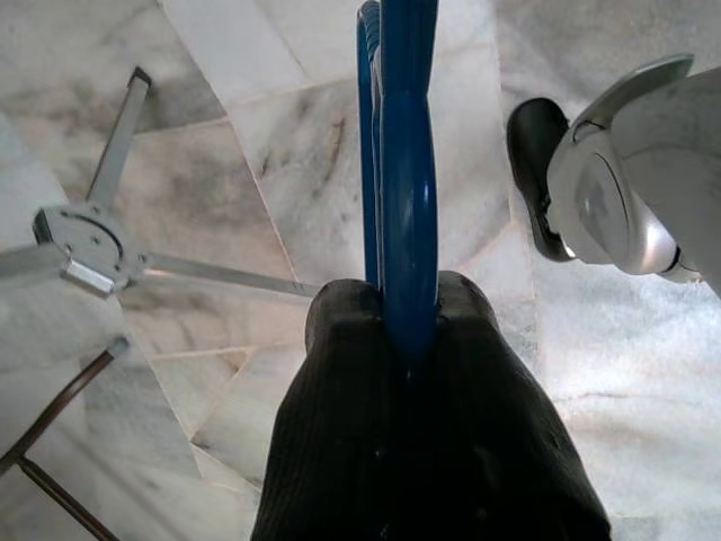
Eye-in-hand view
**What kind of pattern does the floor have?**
Marble-like veins and patches

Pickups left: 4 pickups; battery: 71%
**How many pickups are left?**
4 pickups

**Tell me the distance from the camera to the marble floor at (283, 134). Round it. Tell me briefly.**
About 60 cm.

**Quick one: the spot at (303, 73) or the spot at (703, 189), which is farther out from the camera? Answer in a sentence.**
The spot at (303, 73) is the farther one.

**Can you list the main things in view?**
Black gripper fingers, blue curved object, metal legs, white and grey device, floor

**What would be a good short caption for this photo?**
Black gripper holding a blue object

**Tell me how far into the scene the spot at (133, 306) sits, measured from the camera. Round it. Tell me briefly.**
Maybe 73 cm.

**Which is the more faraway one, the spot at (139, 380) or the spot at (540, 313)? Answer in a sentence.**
My answer is the spot at (139, 380).

